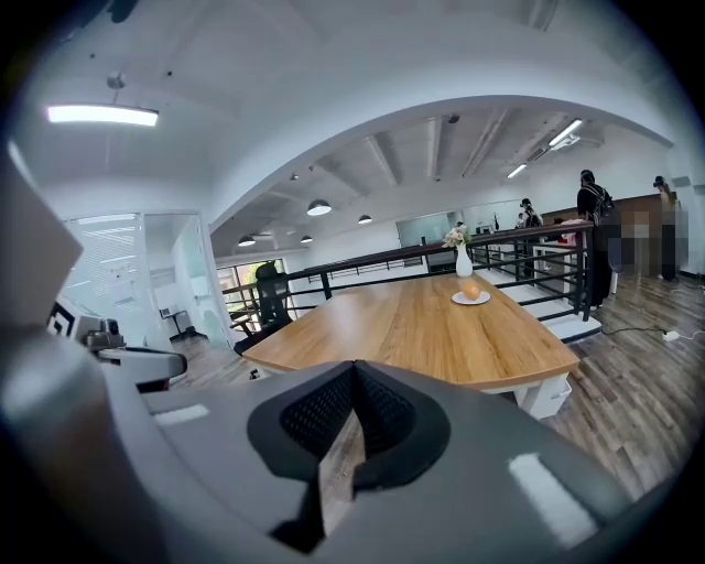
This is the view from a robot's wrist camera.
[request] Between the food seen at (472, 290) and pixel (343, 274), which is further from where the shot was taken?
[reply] Looks like pixel (343, 274).
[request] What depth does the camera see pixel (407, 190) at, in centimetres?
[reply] Depth: 591.2 centimetres.
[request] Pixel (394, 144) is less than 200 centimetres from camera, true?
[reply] no
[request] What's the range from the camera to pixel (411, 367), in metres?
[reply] The depth is 0.348 metres.
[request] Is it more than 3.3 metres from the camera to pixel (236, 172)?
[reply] no
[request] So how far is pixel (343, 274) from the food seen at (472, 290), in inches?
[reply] My estimate is 293.0 inches.
